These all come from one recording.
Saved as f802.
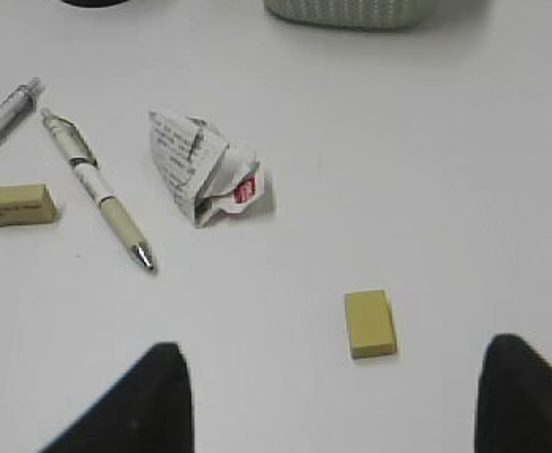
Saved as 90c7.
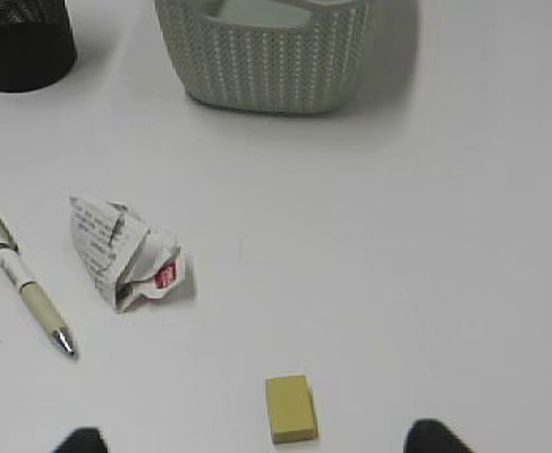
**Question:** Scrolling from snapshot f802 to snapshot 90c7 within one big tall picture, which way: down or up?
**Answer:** Up.

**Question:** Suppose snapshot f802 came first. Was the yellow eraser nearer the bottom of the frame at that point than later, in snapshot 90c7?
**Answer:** No.

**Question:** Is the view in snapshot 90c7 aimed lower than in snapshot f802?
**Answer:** No.

